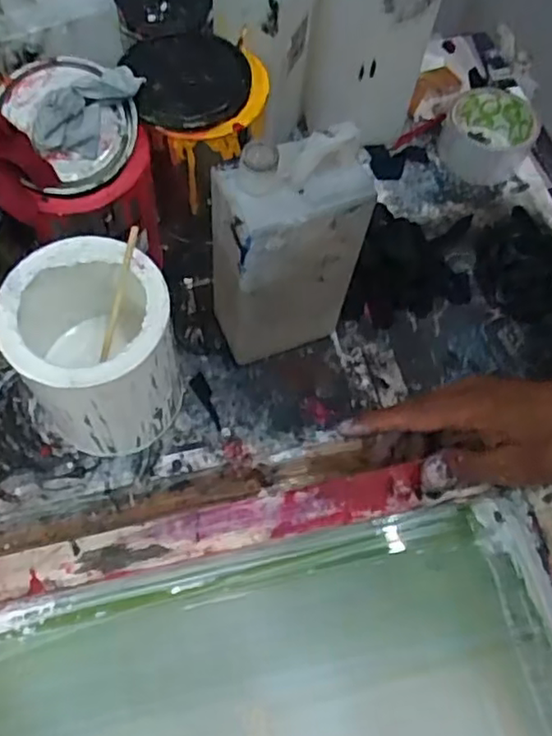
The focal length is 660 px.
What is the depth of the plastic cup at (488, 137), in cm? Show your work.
Opposite edges: (438, 137), (537, 137)
Real size ≈ 10.2 cm
Apparent size = 537 - 438 = 99 px
Depth = focal length × real size / apparent size = 660 × 10.2 / 99 = 68.0 cm
